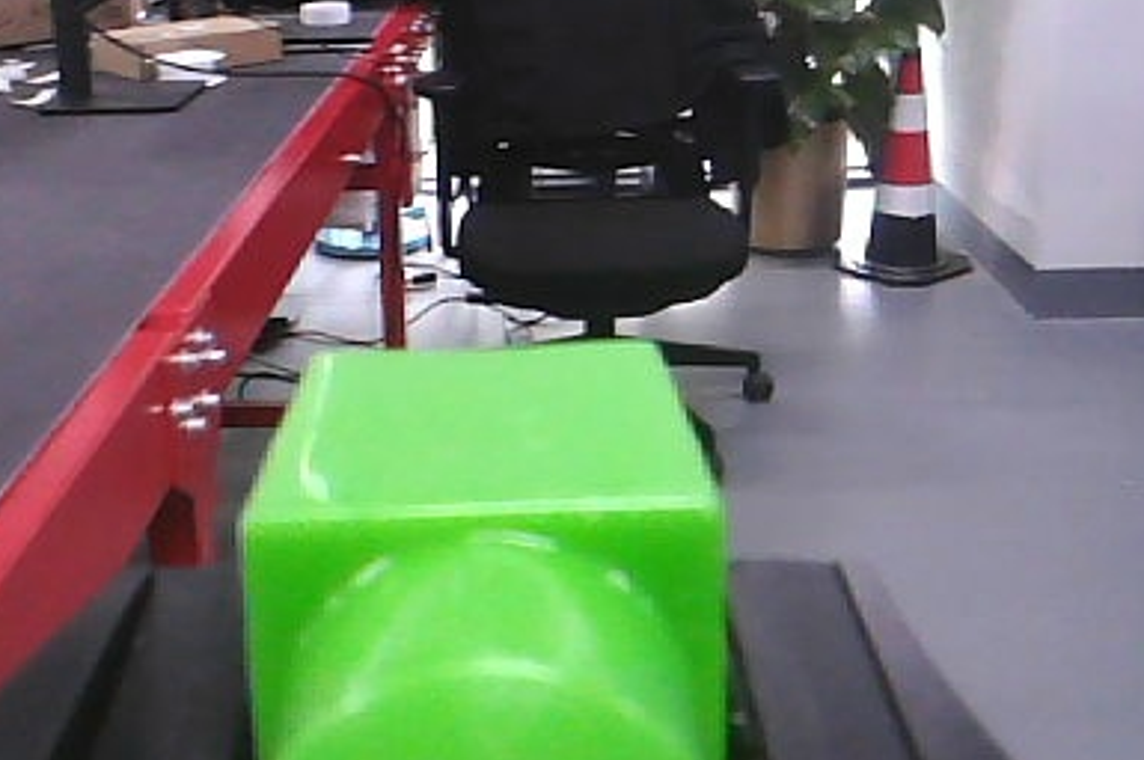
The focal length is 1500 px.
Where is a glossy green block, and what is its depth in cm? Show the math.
Pixel: (485, 532)
Edges: (254, 685), (724, 681)
Span in the image = sqrt((724 - 254)^2 + (685 - 681)^2) = 470 px
True span: about 2.9 cm
Depth = focal length * true span / span in the image = 1500 * 2.9 / 470 = 9.3 cm
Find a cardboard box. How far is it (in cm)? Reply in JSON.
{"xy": [248, 43], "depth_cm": 210.2}
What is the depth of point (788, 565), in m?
0.112
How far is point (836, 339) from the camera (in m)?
2.982
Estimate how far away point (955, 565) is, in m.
2.142
